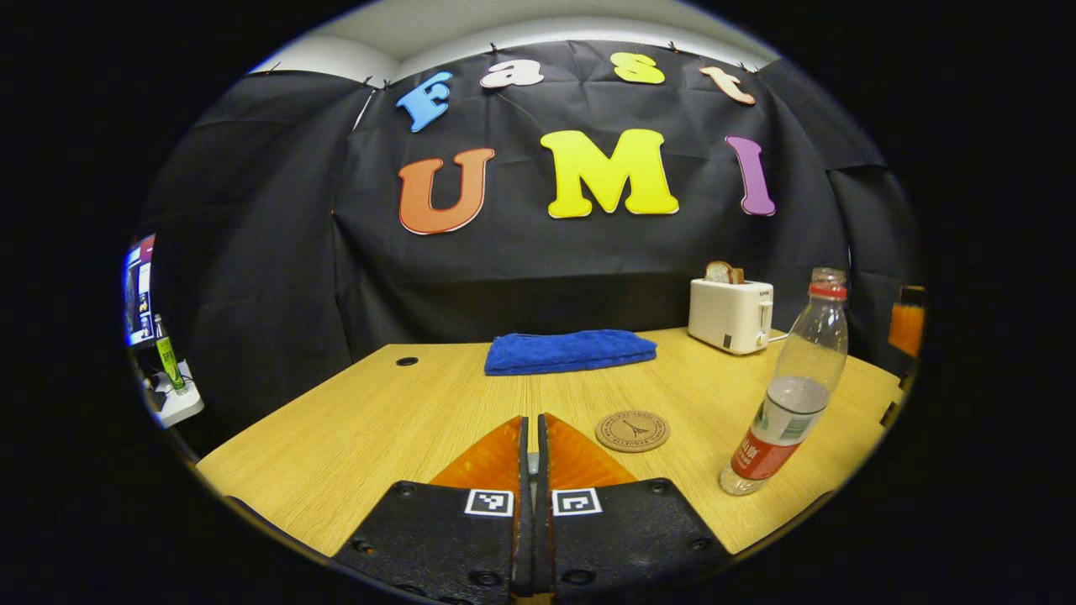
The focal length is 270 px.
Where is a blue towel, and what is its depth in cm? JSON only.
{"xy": [524, 354], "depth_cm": 51.3}
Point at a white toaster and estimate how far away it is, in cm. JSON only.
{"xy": [730, 313], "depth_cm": 43.0}
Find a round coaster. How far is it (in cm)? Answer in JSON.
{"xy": [633, 431], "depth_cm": 27.6}
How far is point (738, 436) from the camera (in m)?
0.213
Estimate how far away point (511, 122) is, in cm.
63.3
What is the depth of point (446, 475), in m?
0.083
